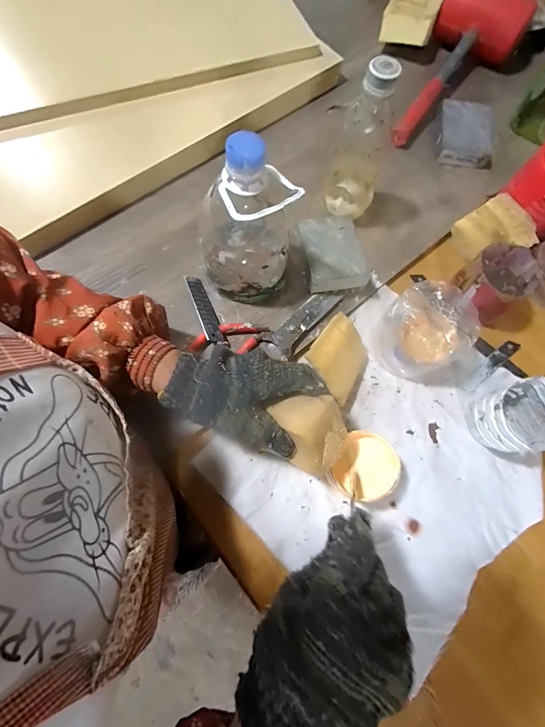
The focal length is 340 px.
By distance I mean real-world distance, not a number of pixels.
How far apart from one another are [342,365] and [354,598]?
21.6cm

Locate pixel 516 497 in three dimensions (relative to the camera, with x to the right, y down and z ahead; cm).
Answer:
(26.1, 14.3, 36.0)

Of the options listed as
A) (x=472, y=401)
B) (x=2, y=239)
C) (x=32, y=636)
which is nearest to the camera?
(x=32, y=636)

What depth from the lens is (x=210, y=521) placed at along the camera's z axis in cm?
35.4

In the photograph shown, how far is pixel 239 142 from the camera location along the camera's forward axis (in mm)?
263

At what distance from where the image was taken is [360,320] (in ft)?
1.385

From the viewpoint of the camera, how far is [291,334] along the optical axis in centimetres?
38.8

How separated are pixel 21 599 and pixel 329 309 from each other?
0.355 m

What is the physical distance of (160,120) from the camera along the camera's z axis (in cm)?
47.1

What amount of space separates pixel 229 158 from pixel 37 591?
11.92 inches

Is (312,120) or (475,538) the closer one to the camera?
(475,538)

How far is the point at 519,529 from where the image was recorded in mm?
349

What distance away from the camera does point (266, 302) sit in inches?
16.26

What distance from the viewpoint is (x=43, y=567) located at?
0.559 ft

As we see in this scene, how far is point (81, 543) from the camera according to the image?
189mm

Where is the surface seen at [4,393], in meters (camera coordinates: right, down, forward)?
(-0.145, 0.016, 0.183)

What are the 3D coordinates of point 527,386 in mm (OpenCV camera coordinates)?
(269, 25, 355)

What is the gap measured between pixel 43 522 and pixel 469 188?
58.8 centimetres

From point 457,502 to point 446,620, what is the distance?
11.0 centimetres

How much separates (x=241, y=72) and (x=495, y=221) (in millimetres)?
397

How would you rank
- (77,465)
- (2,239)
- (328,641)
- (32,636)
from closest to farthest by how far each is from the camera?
(32,636) < (328,641) < (77,465) < (2,239)

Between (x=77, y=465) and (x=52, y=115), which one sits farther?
(x=52, y=115)

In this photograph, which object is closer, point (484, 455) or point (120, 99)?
point (484, 455)
